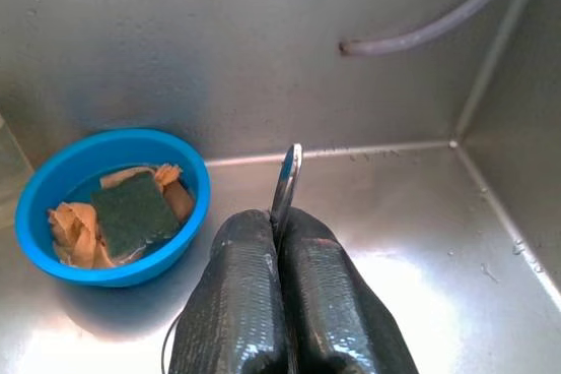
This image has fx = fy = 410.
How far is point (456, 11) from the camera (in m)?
0.328
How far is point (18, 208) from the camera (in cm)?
34.1
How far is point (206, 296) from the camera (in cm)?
6.4
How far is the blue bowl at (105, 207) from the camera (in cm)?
35.0
